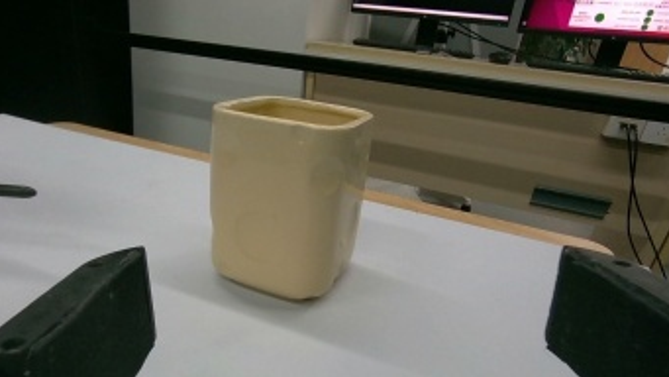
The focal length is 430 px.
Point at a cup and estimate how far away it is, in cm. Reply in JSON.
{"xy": [289, 197], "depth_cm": 22.7}
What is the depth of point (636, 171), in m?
1.169
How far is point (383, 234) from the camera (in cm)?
36.9
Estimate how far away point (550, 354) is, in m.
0.240
